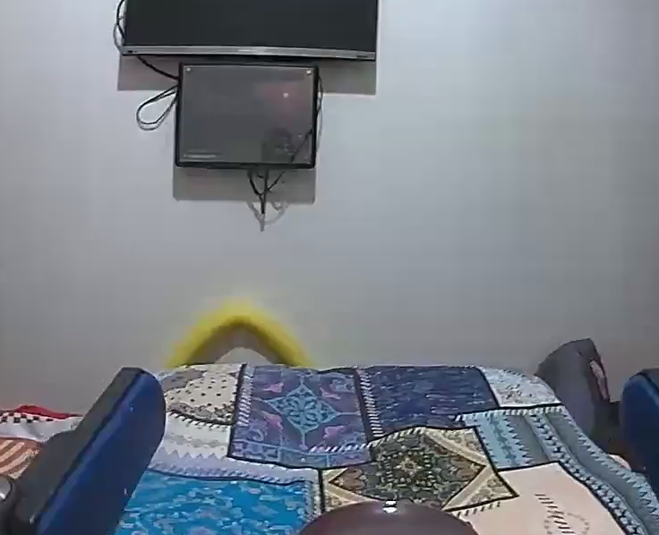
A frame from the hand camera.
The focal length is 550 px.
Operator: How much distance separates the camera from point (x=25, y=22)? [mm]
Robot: Close to 1358 mm.
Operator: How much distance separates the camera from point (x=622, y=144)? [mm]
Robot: Close to 1681 mm.
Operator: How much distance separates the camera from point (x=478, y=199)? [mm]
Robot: Close to 1644 mm.
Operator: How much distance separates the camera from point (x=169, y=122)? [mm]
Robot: Close to 1483 mm.
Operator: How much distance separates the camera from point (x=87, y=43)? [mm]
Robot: Close to 1402 mm.
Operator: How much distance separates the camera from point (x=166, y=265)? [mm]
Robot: Close to 1554 mm.
